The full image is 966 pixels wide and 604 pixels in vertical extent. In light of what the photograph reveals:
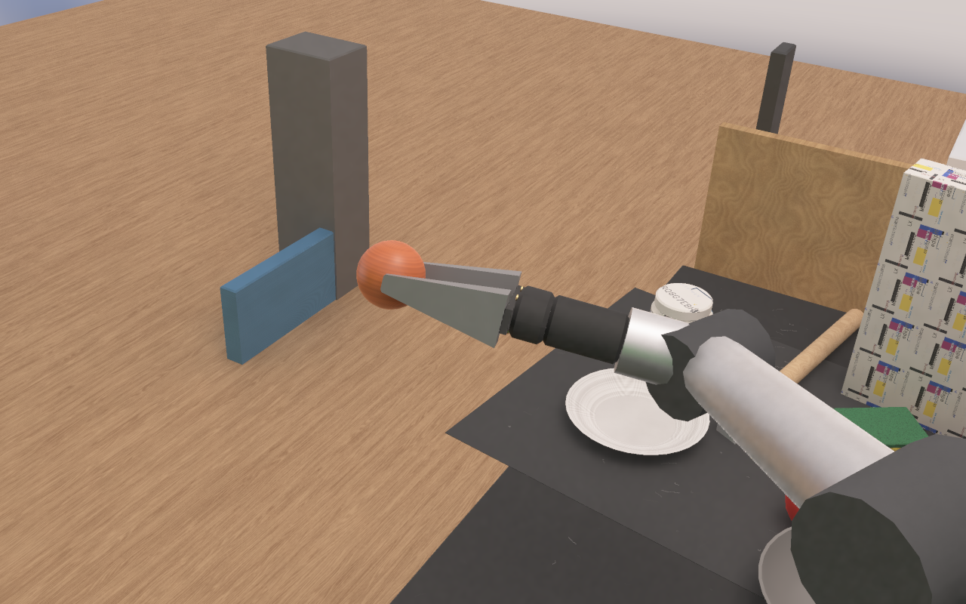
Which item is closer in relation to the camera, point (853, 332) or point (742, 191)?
point (853, 332)

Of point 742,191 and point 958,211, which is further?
point 742,191

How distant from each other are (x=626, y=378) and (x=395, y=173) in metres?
2.717

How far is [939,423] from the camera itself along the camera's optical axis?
1142 mm

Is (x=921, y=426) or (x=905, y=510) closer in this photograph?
(x=905, y=510)

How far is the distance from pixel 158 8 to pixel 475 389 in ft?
12.966

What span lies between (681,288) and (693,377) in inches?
19.76

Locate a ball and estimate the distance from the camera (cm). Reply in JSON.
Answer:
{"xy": [384, 264], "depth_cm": 79.1}

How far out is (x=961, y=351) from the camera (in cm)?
109.4

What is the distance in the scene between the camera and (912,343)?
3.697 ft

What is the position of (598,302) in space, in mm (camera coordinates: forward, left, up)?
(3038, -353, -1)

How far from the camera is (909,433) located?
1.099 metres

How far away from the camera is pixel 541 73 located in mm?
4919

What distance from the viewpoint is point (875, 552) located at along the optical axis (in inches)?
16.39

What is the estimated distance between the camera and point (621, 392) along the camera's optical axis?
1181mm

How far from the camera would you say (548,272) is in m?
3.182

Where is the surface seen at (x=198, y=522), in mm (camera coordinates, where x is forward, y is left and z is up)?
(2156, 617, -476)

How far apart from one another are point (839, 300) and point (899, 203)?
1.441ft
